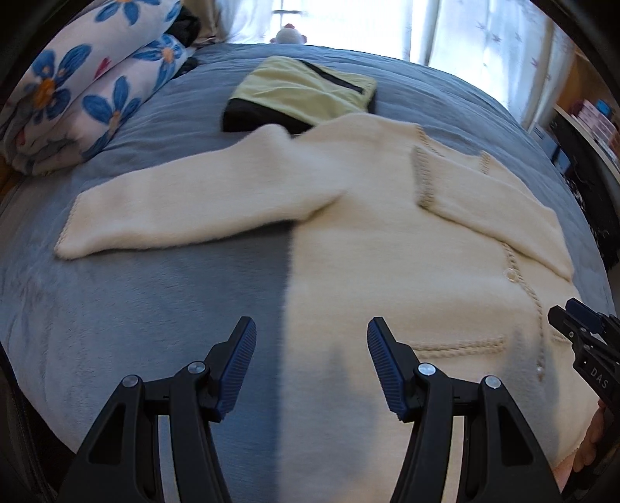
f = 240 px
Relative to the camera, the spot at (274, 430) sits at a depth of 14.5 cm.
The distance separating the spot at (271, 463) and the spot at (289, 207) is roughly 22.8 cm.
From the spot at (359, 410) to the spot at (274, 430) it is 6.5 cm.
The spot at (289, 207) appears at a camera distance of 23.0 cm.
